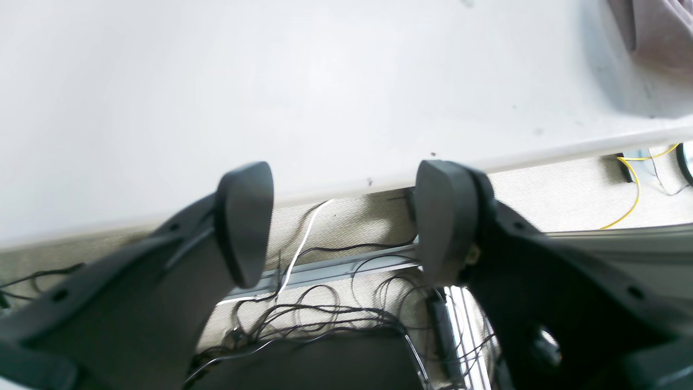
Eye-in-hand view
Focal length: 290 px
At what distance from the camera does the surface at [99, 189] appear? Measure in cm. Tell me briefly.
The estimated depth of the surface at [99, 189] from the camera is 17.5cm.
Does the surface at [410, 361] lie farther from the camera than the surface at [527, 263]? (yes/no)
Yes
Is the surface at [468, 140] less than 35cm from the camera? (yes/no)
Yes
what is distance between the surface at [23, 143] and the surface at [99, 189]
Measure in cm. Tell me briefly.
The segment joining the surface at [23, 143] and the surface at [99, 189] has a length of 7.0cm.
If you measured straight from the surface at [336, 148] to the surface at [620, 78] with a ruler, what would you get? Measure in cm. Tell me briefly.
As the crow flies, the surface at [336, 148] to the surface at [620, 78] is 15.6cm.
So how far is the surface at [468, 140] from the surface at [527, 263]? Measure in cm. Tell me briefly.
The actual distance between the surface at [468, 140] and the surface at [527, 263] is close to 10.5cm.
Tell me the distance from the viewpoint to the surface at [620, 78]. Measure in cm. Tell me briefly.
The range from the camera to the surface at [620, 78] is 15.5cm.
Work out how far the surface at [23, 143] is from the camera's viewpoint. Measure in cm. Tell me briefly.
Measured from the camera, the surface at [23, 143] is 18.6cm away.
